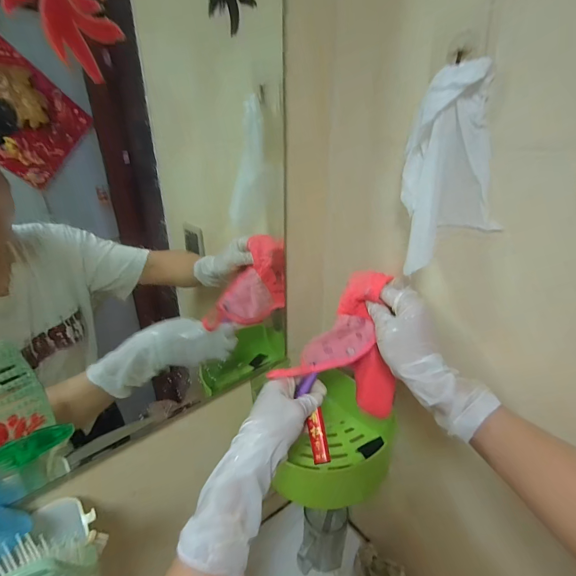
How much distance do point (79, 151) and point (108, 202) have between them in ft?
0.69

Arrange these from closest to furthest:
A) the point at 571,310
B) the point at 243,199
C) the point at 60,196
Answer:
the point at 571,310, the point at 243,199, the point at 60,196

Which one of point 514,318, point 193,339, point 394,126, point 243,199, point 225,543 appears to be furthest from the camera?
point 243,199

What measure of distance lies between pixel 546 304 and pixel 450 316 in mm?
89

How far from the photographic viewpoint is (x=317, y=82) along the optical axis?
40.3 cm

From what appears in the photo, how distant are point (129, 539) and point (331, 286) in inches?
16.97

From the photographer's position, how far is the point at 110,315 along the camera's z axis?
4.950ft

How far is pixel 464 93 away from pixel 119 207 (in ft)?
4.72

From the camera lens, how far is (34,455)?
0.31 m

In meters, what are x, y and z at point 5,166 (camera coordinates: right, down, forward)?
(-0.943, -0.406, 1.104)

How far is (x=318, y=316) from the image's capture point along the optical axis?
0.48 metres

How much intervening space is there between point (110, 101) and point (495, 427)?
154.4 centimetres

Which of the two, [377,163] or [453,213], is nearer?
[453,213]

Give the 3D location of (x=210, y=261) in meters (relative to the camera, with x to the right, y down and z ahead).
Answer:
(-0.143, -0.048, 0.607)

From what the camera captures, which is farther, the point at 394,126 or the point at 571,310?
the point at 394,126

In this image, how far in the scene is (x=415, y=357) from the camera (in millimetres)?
331

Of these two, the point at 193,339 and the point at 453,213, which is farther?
the point at 193,339

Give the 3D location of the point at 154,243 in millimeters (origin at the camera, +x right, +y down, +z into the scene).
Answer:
(-612, -206, 1515)

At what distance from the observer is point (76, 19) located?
0.23 metres

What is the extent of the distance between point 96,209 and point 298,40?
4.185 feet

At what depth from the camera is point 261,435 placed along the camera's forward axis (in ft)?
1.05

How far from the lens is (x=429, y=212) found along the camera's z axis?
1.054 feet

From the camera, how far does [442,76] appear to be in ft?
0.97
